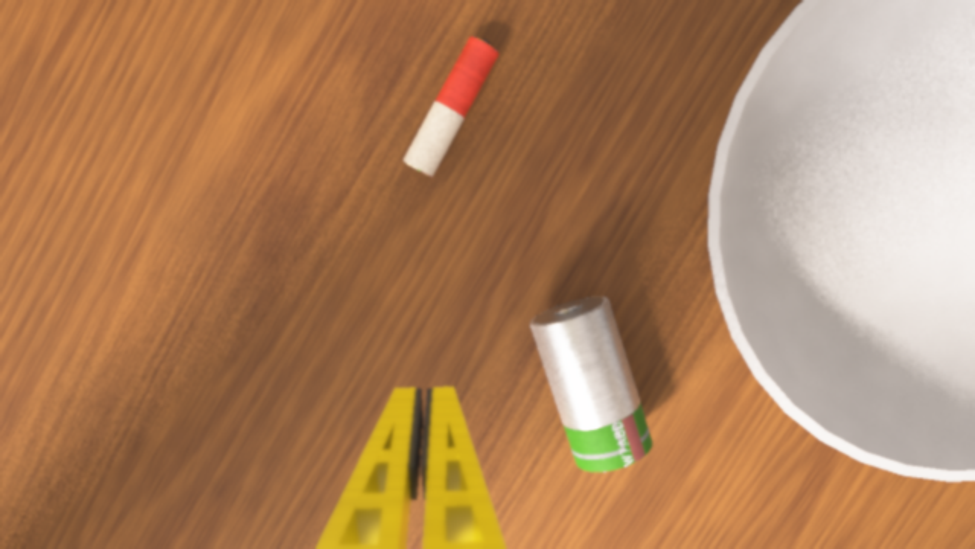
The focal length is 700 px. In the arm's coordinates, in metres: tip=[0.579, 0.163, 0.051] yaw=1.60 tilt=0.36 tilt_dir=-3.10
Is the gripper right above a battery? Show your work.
Battery: at (593, 385)
Spot straight below the gripper: (445, 312)
Error right in the image ≈ 0.045 m
Error up in the image ≈ -0.018 m
Image right, in the arm's axes = (cos(yaw), sin(yaw)) = (cos(1.60), sin(1.60)) = (-0.029, 1.000)
Image up, in the arm's axes = (-sin(yaw), cos(yaw)) = (-1.000, -0.029)
Move = error right × image right + error up × image up = 0.045 × (-0.029, 1.000) + (-0.018) × (-1.000, -0.029) = (0.017, 0.046) m
New position = tip + move = (0.579, 0.163) + (0.017, 0.046) = (0.596, 0.209) m
Distance to move = √(0.017² + 0.046²) = 0.049 m
Lined up (within 0.02 m)? 0.049 ≥ 0.02, so no
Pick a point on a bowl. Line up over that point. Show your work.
Bowl: at (858, 229)
Spot straight below the gripper: (445, 312)
Error right in the image ≈ 0.137 m
Error up in the image ≈ 0.026 m
Image right, in the arm's axes = (cos(yaw), sin(yaw)) = (cos(1.60), sin(1.60)) = (-0.029, 1.000)
Image up, in the arm's axes = (-sin(yaw), cos(yaw)) = (-1.000, -0.029)
Move = error right × image right + error up × image up = 0.137 × (-0.029, 1.000) + 0.026 × (-1.000, -0.029) = (-0.030, 0.136) m
New position = tip + move = (0.579, 0.163) + (-0.030, 0.136) = (0.549, 0.299) m
Distance to move = √((-0.030)² + 0.136²) = 0.139 m
Lined up to begin with (within 0.02 m)? 0.139 ≥ 0.02, so no
